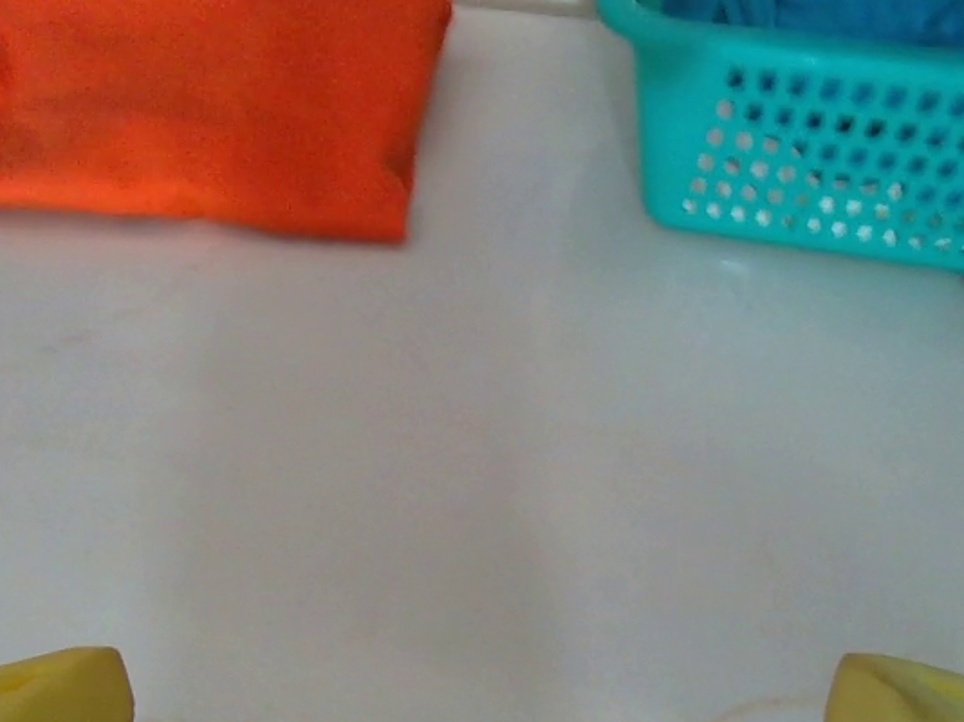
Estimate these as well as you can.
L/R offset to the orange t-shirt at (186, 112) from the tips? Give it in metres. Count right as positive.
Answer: -0.137
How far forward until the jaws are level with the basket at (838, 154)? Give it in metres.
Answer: 0.215
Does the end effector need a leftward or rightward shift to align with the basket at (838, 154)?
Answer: right
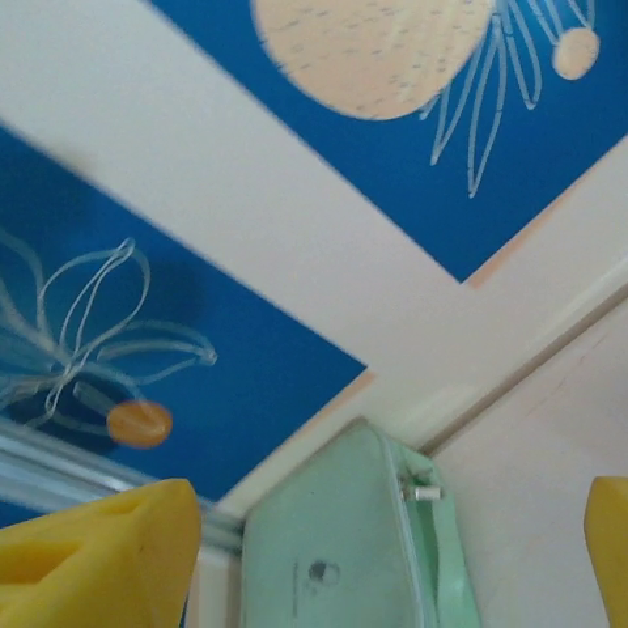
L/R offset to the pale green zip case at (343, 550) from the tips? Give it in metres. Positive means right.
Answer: -0.039
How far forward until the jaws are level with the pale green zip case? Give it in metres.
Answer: 0.255
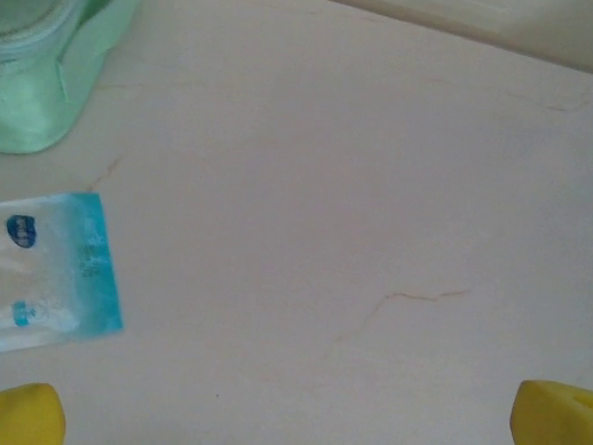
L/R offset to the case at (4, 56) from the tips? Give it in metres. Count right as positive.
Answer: -0.141
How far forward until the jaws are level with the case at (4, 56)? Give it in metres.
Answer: 0.172
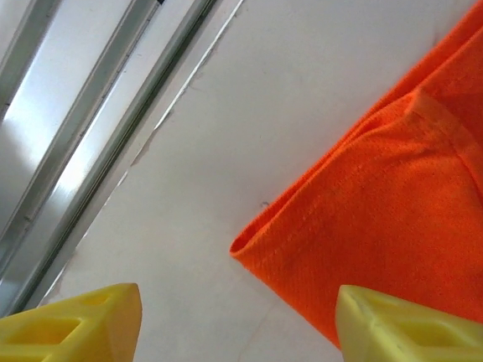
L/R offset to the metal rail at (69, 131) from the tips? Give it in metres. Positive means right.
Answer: -0.066
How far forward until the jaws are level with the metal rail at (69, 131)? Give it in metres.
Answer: 0.052
